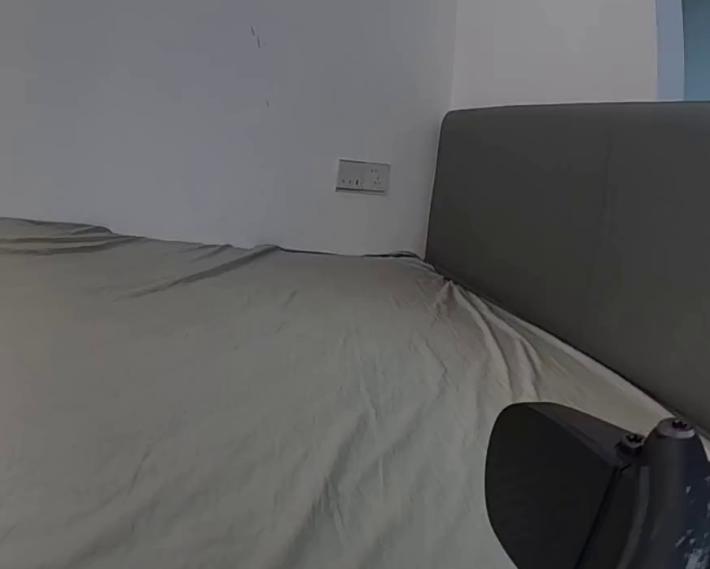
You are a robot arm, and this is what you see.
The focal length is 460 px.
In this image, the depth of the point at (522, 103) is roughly 45.7 inches.
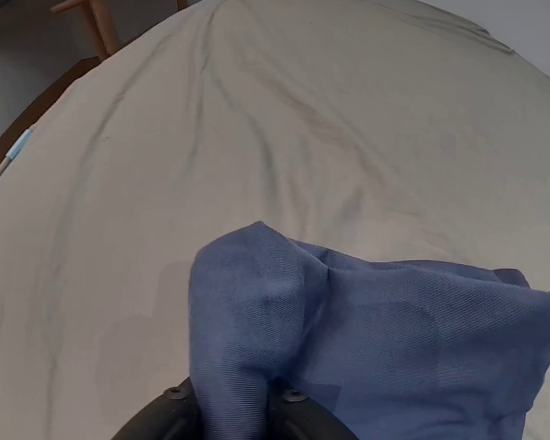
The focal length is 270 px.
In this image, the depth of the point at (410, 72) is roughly 13.7 inches.
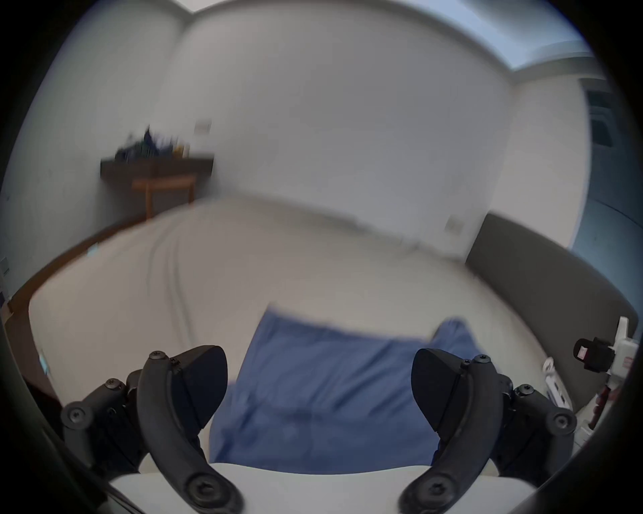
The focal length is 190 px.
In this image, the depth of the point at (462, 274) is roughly 41.4 inches.
